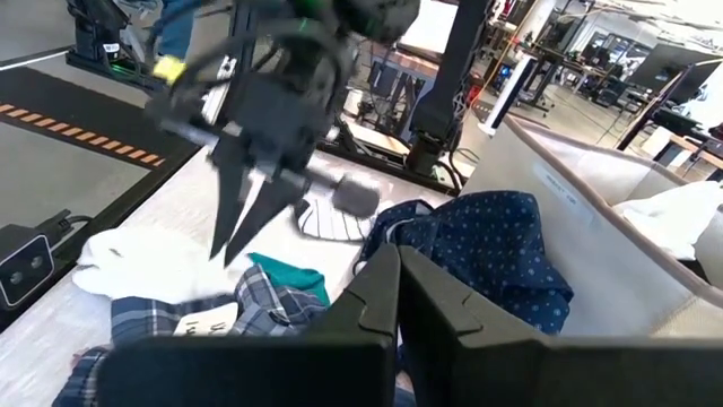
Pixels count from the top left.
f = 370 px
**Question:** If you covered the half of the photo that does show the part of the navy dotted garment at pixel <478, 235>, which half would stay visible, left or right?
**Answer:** Left

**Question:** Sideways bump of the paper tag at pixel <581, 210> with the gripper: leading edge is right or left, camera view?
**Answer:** Right

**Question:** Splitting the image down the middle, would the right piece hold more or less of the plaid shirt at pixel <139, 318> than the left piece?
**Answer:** Less

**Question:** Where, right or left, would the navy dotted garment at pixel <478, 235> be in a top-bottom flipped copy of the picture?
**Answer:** Right

